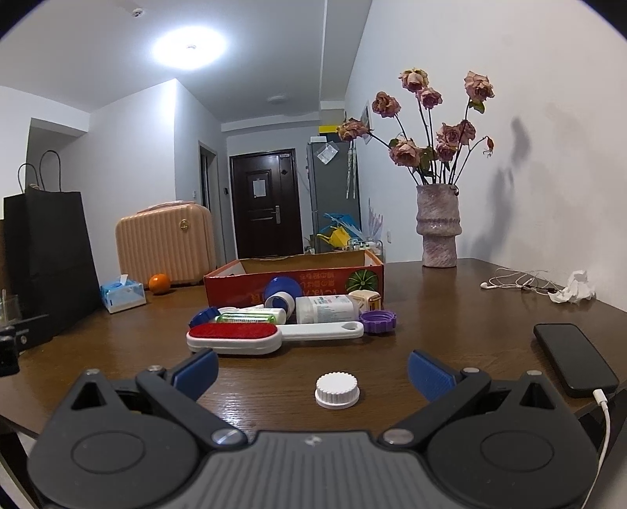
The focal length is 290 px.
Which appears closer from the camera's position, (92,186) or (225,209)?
(92,186)

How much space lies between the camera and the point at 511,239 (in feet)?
2.289

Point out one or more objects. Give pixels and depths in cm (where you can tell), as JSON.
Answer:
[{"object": "black phone", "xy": [573, 358]}, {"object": "purple cap", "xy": [379, 320], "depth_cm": 38.3}, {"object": "white ribbed cap", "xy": [337, 390], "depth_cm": 24.0}, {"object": "red cardboard box", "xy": [318, 283], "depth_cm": 50.6}, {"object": "green tube", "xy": [247, 316]}]

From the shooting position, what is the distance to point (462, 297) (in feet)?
1.652

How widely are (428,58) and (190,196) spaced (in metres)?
3.018

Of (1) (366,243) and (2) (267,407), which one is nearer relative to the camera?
(2) (267,407)

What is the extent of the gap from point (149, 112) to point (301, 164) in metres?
2.836

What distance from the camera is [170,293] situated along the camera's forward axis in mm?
728

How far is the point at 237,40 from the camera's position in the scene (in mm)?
1994

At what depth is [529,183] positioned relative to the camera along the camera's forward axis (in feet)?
1.877

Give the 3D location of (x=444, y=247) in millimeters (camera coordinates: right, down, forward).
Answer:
(369, -100, 771)

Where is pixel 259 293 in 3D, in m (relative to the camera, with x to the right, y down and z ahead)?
(-0.099, 0.020, 0.516)

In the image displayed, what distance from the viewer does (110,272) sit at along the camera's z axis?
2.868 meters

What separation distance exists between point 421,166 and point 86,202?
372.1cm

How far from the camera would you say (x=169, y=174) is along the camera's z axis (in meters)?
2.690

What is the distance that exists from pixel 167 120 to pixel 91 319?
2.983m

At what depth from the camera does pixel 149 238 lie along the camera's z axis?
75.8 cm

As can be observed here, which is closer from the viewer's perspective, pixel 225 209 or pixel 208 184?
pixel 208 184
